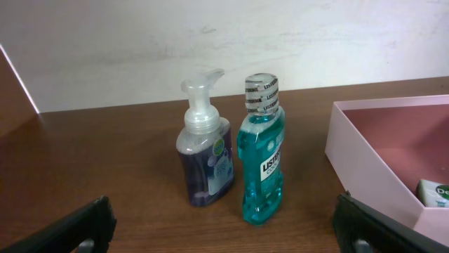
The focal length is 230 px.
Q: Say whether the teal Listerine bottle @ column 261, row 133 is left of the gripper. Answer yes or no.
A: no
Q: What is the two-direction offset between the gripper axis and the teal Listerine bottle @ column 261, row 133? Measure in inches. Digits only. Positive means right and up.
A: 1.3, -1.0
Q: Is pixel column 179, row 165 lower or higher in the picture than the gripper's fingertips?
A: higher
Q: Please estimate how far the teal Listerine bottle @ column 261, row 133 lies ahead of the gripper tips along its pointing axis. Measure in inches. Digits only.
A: 4.6
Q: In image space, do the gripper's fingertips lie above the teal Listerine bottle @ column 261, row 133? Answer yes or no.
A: no
